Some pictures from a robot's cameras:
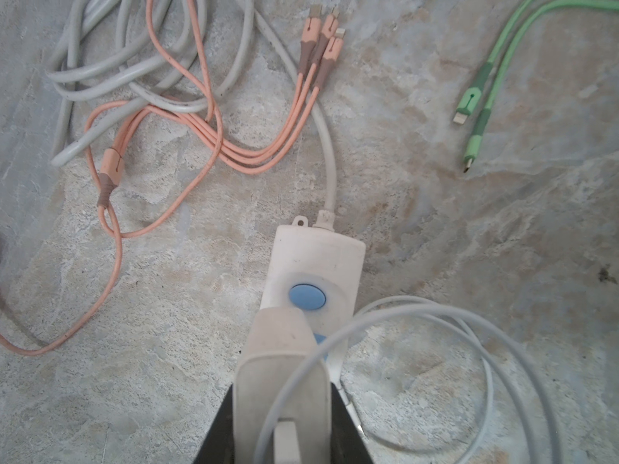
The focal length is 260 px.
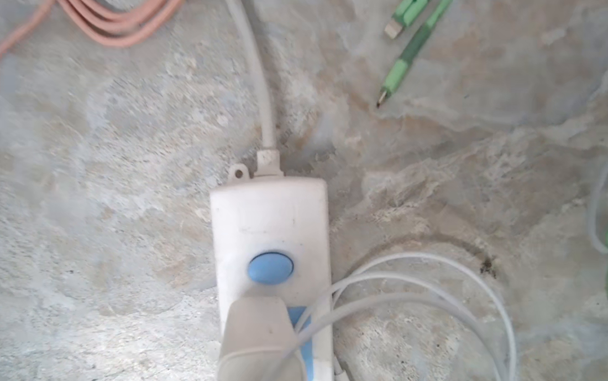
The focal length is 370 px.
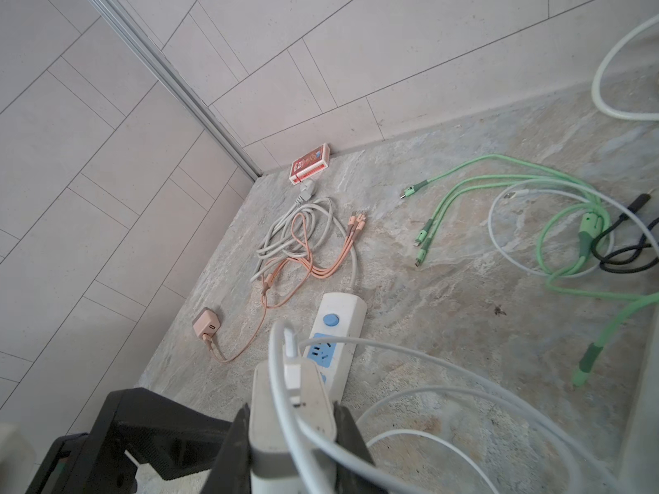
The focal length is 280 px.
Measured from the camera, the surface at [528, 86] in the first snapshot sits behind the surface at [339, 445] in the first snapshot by 4.6 inches.
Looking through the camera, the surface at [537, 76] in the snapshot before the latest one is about 7.5 inches away.
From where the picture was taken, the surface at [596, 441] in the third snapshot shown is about 7.9 inches away.
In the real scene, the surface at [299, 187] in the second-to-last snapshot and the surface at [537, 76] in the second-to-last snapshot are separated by 4.8 inches, point to point.
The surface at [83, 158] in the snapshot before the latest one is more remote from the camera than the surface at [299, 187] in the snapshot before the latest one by 1.2 inches.
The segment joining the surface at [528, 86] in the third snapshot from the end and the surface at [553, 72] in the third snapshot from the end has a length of 0.6 inches.
